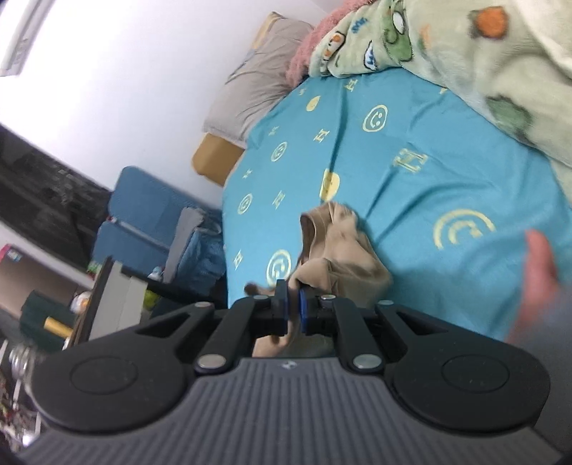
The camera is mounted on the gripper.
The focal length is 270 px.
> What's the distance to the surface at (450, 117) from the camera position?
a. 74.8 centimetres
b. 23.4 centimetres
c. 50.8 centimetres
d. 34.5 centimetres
d
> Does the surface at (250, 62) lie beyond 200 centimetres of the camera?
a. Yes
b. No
b
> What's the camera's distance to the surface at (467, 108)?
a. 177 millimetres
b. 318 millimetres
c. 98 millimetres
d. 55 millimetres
b
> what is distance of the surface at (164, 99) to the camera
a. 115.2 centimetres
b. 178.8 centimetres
a
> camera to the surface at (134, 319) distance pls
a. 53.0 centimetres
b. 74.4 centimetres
b
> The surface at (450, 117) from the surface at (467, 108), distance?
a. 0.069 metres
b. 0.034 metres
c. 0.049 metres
b
